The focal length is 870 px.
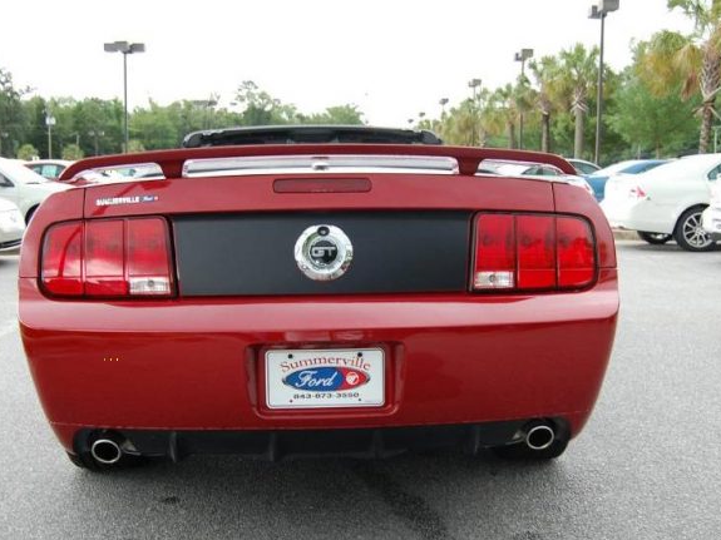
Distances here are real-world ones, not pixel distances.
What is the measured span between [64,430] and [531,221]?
5.28 feet

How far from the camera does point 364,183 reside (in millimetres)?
2599

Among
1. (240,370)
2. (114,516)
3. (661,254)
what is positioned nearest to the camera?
(240,370)

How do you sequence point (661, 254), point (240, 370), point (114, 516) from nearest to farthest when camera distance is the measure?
point (240, 370)
point (114, 516)
point (661, 254)

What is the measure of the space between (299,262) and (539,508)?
129cm

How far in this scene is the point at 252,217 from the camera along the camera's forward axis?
8.44 ft

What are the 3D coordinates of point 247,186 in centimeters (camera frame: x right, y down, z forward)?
(-33, -25, 257)

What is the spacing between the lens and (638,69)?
31873 mm

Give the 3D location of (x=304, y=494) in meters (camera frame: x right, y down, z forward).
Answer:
(-0.21, 0.83, 3.20)

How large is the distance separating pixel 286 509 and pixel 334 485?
295mm

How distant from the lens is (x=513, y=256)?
8.78 feet

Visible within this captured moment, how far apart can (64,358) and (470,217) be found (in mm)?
1296

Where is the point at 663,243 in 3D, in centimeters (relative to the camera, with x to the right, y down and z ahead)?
(511, -44, 1473)

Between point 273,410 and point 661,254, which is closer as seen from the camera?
point 273,410

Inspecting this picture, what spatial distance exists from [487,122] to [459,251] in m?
74.2

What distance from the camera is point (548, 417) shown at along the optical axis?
8.94ft

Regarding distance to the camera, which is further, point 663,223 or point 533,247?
point 663,223

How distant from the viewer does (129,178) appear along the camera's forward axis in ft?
8.84

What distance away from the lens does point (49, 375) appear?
2.63 metres

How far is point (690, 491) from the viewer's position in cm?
321

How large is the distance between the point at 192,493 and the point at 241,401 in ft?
2.94

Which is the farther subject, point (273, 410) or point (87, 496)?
point (87, 496)

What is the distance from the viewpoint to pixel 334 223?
258 centimetres
